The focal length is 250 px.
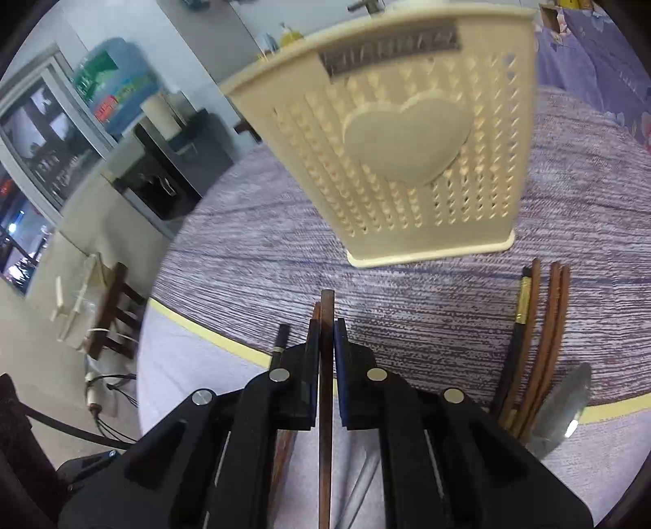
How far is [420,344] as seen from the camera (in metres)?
0.14

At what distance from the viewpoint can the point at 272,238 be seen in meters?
0.25

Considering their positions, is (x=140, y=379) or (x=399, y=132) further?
(x=140, y=379)

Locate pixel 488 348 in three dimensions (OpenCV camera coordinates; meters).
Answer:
(0.095, 0.050, 0.117)

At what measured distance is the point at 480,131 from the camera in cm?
7.9

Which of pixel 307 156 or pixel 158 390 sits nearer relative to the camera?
pixel 307 156

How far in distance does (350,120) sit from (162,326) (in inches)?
12.32

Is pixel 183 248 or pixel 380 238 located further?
pixel 183 248

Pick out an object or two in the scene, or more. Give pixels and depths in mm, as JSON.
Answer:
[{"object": "cream utensil holder", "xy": [391, 155], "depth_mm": 100}, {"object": "bench", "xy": [265, 252], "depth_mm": 247}]

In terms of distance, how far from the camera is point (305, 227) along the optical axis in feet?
0.79

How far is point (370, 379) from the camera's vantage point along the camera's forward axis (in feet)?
0.25

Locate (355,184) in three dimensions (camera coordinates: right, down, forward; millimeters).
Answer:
(15, -39, 120)

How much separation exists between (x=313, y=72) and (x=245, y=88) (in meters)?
0.03

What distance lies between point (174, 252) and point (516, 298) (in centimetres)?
43.0

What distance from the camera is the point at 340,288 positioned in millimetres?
186

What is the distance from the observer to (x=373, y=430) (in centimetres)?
11.9

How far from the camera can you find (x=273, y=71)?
0.07 metres

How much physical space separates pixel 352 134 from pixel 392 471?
0.375 feet
